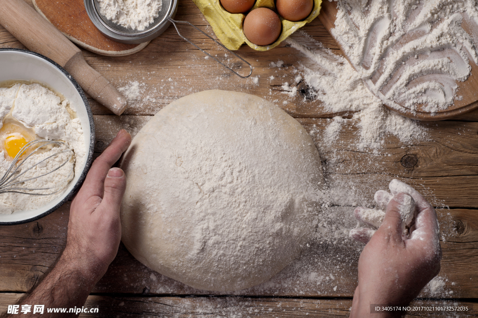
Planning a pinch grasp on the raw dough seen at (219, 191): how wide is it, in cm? 23.7 centimetres
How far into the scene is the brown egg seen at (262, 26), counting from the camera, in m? 0.396 metres
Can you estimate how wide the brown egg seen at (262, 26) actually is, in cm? 4.4 centimetres
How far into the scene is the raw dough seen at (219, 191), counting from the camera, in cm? 37.5 centimetres
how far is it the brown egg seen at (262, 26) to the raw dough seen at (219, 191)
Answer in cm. 19.5 centimetres
